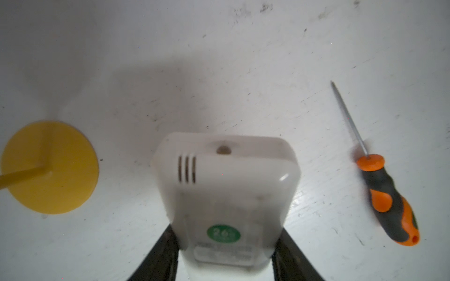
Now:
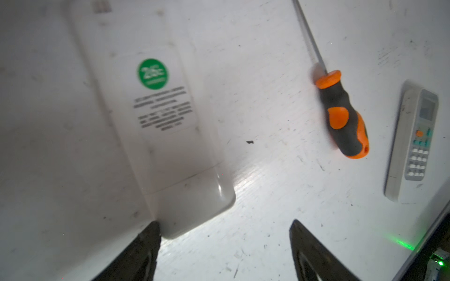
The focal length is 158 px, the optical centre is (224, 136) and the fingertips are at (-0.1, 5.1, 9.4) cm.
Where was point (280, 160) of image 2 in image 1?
[313, 230]
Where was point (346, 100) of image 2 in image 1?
[390, 185]
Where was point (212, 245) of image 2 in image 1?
out of view
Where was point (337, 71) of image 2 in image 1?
[380, 157]
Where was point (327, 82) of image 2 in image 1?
[368, 167]
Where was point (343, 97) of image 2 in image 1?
[387, 183]
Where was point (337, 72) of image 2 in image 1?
[380, 158]
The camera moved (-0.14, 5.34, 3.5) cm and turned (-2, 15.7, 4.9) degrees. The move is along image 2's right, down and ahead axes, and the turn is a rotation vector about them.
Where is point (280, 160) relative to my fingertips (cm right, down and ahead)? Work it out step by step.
Same point in image 1: (313, 230)
Lens distortion: small, but non-square pixels can throw off triangulation
Estimated depth ≈ 13.9 cm
Right of the camera ≈ 5.0 cm
Down from the camera ≈ 1.9 cm
From the fingertips = (right, down, depth) - fingertips = (5.0, 1.9, 13.9) - (-0.1, 5.1, 9.4) = (5.1, -3.2, 4.5) cm
Between the fingers? no
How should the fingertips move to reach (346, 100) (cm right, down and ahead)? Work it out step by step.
Same point in image 1: (390, 185)
Lens distortion: small, but non-square pixels can throw off triangulation
Estimated depth ≈ 13.6 cm
Right of the camera = (x - centre x) × depth / focal length = (346 - 224) × 13.6 / 158 = 10.5 cm
Down from the camera = (y - centre y) × depth / focal length = (100 - 136) × 13.6 / 158 = -3.1 cm
From the fingertips = (right, down, depth) - fingertips = (10.5, -3.1, 13.6) - (-0.1, 5.1, 9.4) = (10.6, -8.2, 4.2) cm
Between the fingers? no
